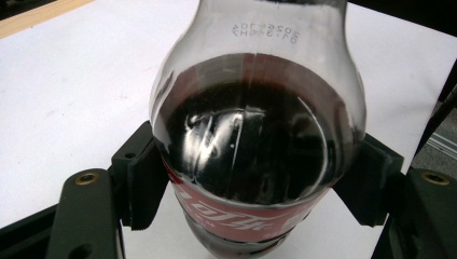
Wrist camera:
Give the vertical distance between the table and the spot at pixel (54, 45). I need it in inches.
0.0 inches.
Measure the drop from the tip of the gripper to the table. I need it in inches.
3.9 inches.
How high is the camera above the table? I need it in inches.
7.7 inches.
